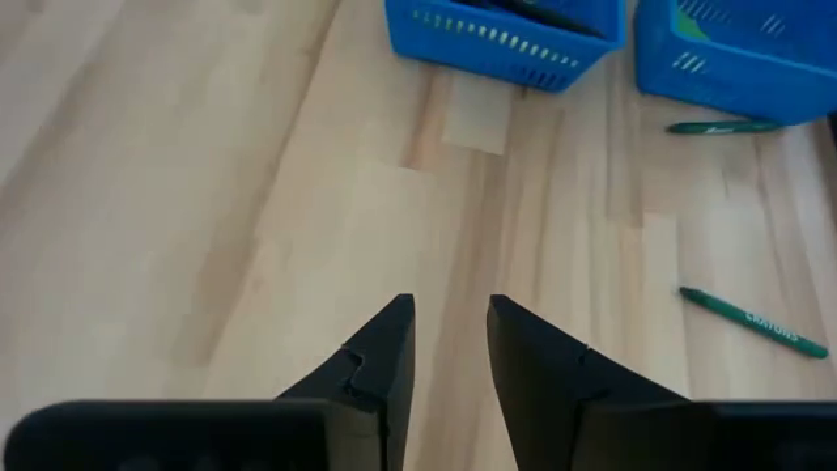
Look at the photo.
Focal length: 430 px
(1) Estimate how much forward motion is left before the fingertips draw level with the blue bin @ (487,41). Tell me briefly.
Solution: Roughly 19.9 centimetres.
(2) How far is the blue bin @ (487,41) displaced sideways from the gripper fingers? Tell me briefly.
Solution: 3.5 centimetres right, approximately.
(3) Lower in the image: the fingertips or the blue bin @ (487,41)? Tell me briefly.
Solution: The fingertips are lower in the image.
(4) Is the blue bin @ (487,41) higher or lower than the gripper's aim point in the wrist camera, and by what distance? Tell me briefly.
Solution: I'd say 7.8 centimetres up.
